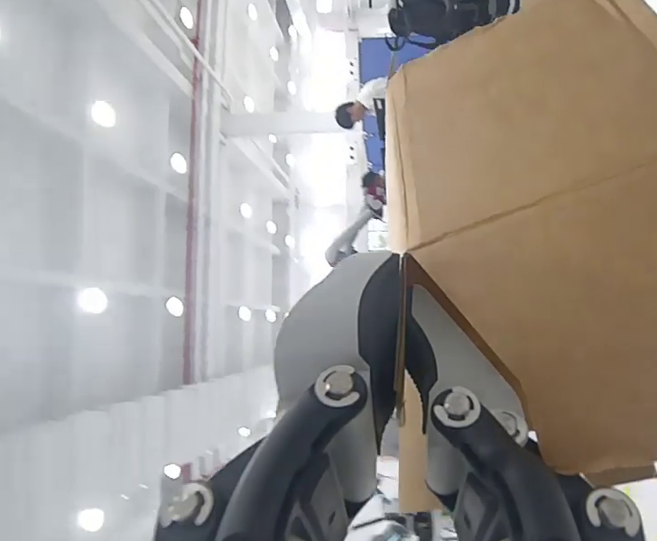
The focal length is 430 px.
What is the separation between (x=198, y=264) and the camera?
6.816m

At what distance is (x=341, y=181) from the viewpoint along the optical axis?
8529 mm

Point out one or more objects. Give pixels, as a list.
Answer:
- carton [578, 209]

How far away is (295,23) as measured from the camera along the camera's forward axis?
863.6cm

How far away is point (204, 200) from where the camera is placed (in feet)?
22.704
